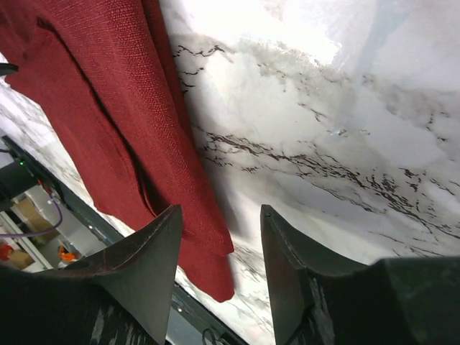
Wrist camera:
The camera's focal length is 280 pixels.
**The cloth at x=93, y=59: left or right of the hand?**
Left.

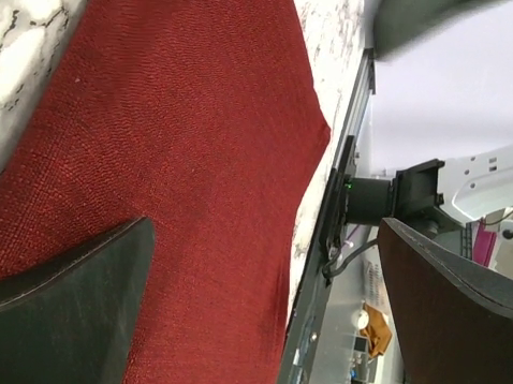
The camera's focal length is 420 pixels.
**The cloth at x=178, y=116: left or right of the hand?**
Left.

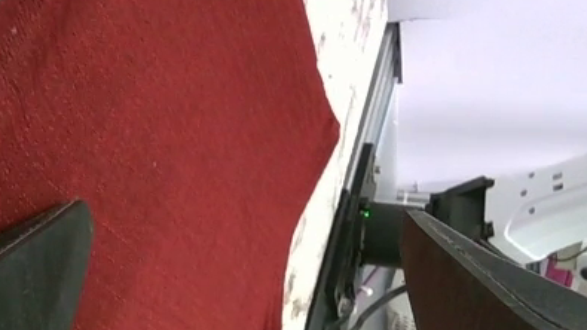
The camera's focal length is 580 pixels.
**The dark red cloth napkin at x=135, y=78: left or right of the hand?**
Left.

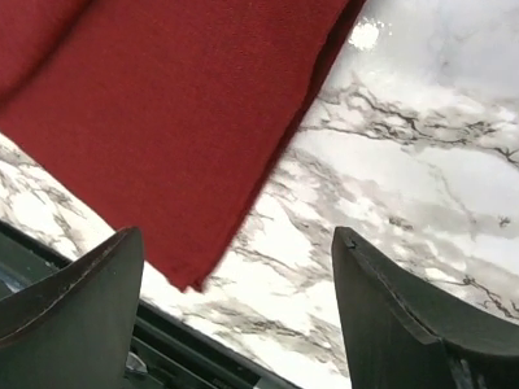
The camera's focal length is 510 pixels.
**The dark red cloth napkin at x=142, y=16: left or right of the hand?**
Left.

